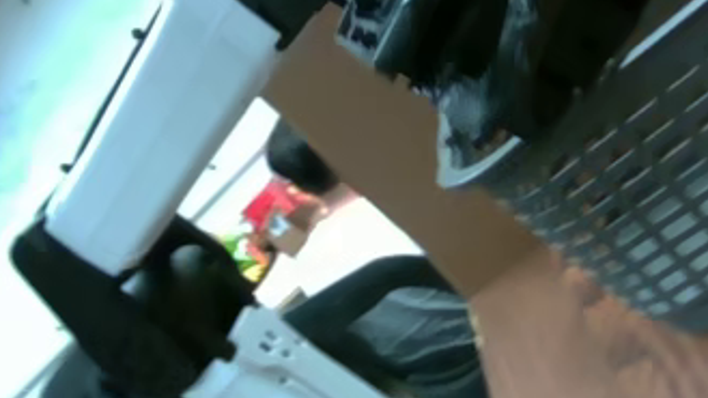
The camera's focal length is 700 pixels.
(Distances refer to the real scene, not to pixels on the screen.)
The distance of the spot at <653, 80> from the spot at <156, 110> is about 36 cm.
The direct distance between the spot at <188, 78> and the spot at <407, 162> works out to 64 cm.
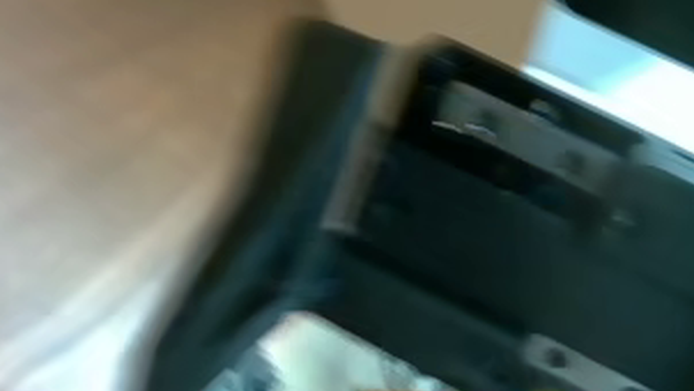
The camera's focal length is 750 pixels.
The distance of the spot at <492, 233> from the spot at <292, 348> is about 52 cm.
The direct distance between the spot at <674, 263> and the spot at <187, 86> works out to 56 cm.
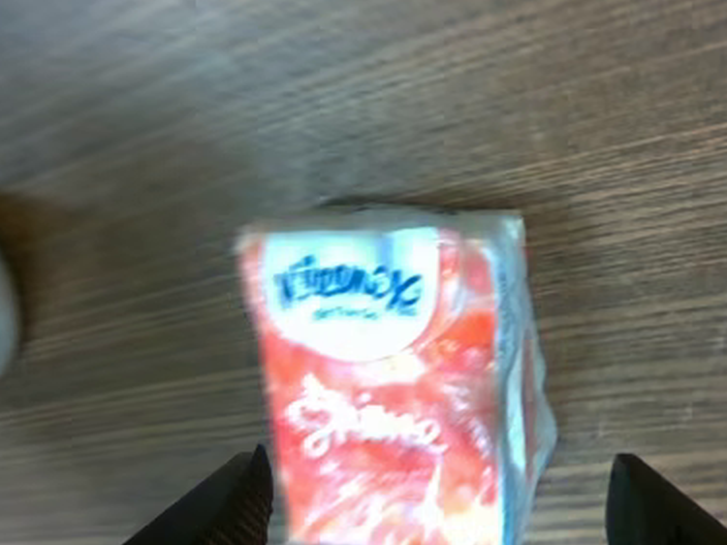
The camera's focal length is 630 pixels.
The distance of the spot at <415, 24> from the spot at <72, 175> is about 11 cm.
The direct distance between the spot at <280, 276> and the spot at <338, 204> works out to 3 cm.
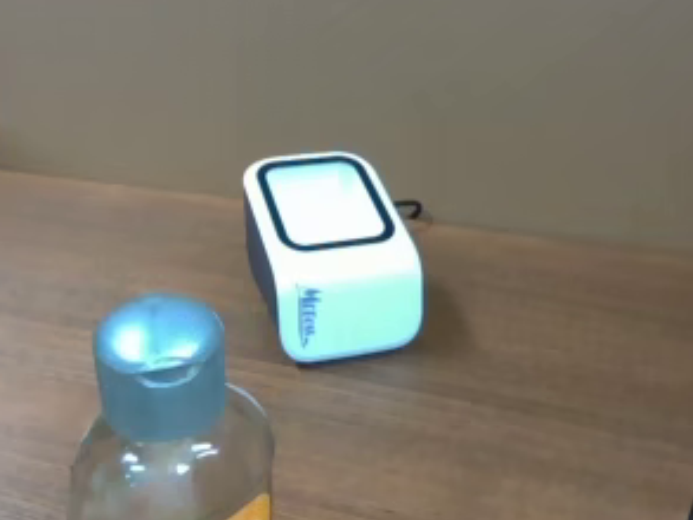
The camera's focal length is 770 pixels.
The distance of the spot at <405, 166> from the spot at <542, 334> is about 20 cm.
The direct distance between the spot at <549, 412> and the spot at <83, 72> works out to 48 cm.
